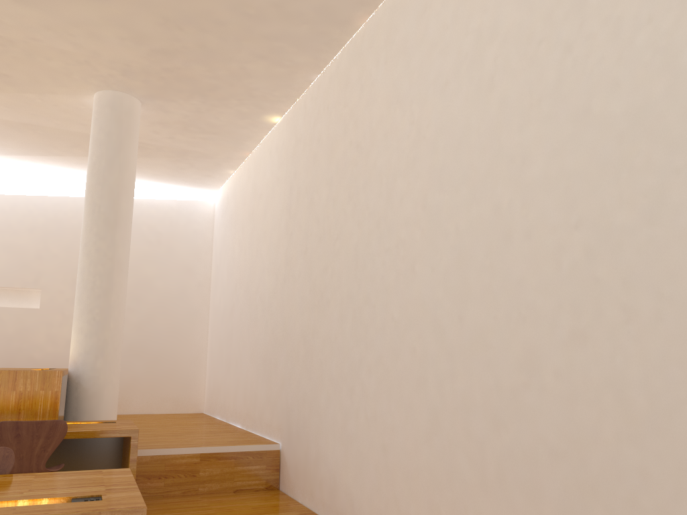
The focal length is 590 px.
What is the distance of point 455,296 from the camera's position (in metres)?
2.88

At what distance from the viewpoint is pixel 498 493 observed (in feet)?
8.09

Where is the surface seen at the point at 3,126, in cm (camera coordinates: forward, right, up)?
(654, -374, 144)

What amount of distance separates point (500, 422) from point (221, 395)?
5611 mm

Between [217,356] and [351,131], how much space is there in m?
4.68

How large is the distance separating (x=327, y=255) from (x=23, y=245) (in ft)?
17.6

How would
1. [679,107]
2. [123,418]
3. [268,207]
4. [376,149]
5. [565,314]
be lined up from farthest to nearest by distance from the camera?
[123,418] > [268,207] > [376,149] > [565,314] > [679,107]

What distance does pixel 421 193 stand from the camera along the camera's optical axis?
10.7ft

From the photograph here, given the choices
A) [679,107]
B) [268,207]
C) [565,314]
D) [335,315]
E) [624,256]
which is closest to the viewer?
[679,107]

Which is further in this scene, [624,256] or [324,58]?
[324,58]

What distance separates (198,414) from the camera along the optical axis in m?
8.29

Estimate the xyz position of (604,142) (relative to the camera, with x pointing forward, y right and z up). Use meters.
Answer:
(2.10, 0.92, 0.41)

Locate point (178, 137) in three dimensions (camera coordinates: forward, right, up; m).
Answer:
(6.68, -1.85, 1.34)

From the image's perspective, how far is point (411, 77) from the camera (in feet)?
11.4

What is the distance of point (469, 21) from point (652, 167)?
4.68ft

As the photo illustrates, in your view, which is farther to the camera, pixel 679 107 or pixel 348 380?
pixel 348 380

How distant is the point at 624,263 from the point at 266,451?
386 centimetres

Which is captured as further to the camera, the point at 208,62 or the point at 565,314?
the point at 208,62

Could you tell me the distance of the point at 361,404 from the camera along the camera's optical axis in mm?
3734

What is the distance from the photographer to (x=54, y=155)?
7362 mm

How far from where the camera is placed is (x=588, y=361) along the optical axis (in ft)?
6.82

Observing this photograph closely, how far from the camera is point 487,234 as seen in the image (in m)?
2.68

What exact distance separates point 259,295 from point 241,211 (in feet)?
5.07
